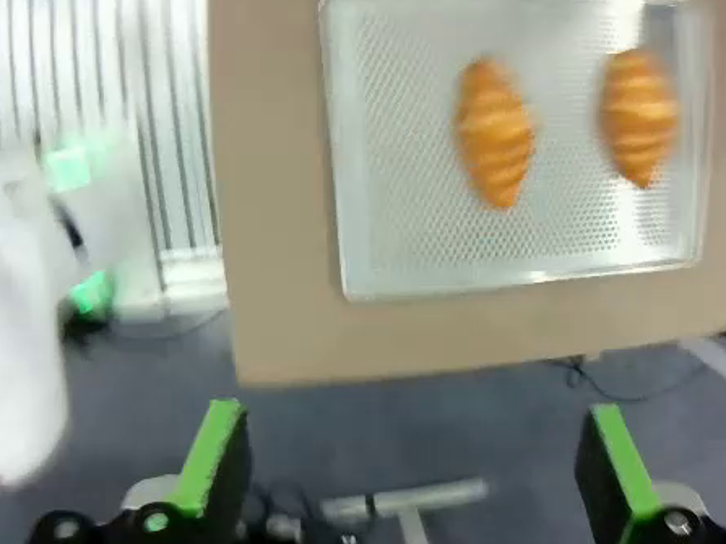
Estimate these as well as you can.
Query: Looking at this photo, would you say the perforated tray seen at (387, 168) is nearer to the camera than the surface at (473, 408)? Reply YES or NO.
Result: YES.
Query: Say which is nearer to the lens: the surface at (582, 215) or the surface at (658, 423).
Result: The surface at (582, 215).
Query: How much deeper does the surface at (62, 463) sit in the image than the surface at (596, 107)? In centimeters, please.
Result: 108.4 centimetres.
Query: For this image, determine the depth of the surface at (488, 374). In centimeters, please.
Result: 164.4 centimetres.
